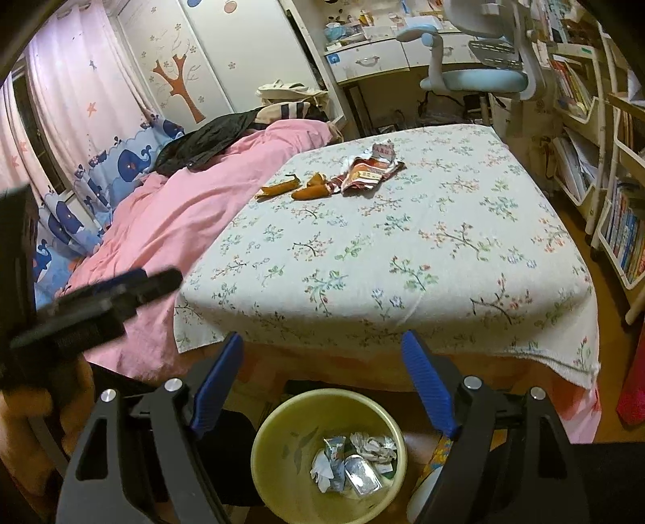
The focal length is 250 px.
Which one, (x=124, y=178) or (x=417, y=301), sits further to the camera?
(x=124, y=178)

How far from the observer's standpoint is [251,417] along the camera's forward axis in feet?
1.525

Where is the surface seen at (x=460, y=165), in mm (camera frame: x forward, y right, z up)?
(315, 214, 163)

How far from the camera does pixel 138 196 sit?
3.454 feet

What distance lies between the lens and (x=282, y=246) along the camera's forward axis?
0.314 m

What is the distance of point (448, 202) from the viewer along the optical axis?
0.258m

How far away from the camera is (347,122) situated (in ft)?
3.867

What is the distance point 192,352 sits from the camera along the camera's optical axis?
333 mm

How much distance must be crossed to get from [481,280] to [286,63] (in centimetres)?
146.2

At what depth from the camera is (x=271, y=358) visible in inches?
16.91

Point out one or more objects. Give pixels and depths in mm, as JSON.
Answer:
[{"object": "floral sheet", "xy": [403, 250], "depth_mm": 229}, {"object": "torn red-and-white packet", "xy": [369, 171], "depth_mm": 355}, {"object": "yellow-green bin", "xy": [329, 451], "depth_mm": 379}]

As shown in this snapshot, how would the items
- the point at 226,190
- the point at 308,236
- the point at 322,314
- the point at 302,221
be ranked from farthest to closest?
the point at 226,190 > the point at 302,221 > the point at 308,236 > the point at 322,314

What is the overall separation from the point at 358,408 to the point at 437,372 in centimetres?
30.8

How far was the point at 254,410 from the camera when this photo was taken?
471 mm

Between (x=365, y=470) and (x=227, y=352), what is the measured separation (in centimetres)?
46.3

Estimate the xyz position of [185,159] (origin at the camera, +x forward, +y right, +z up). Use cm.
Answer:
(105.9, -71.4, 58.5)

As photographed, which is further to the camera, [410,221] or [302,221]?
[302,221]

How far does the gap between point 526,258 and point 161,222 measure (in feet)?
1.937
